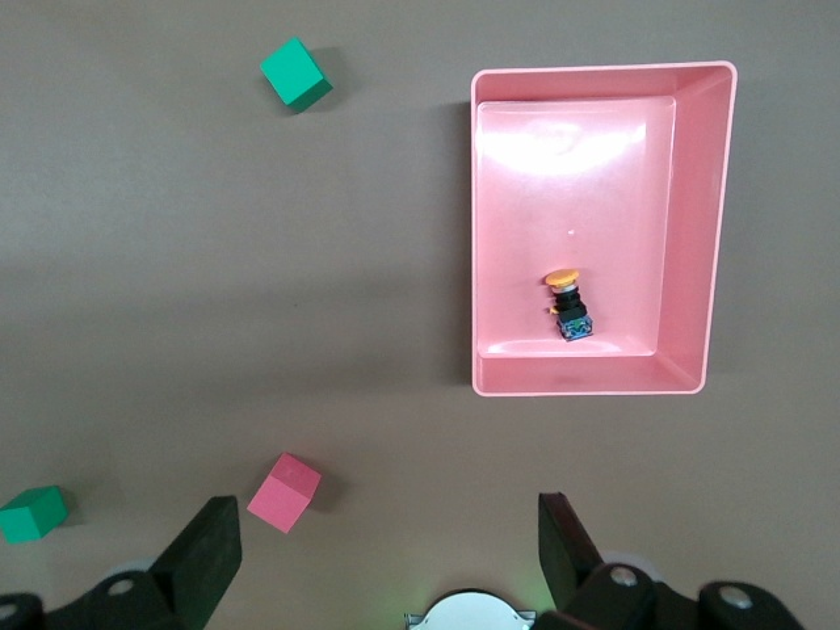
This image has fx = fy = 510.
How wide is the pink tray near (597, 378), so I know how far to open the claw?
0.256 m.
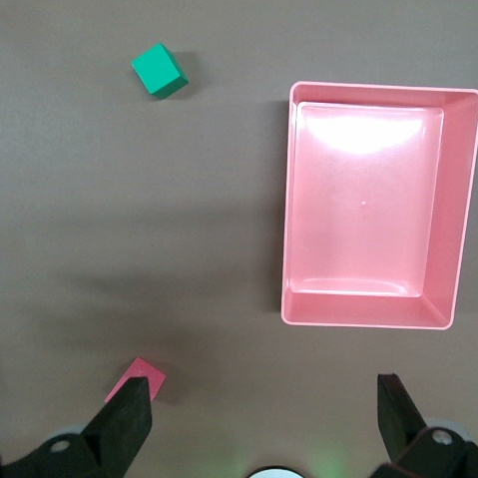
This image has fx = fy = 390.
How wide is the green cube near (157, 71), so I know how far to open the claw?
0.052 m.
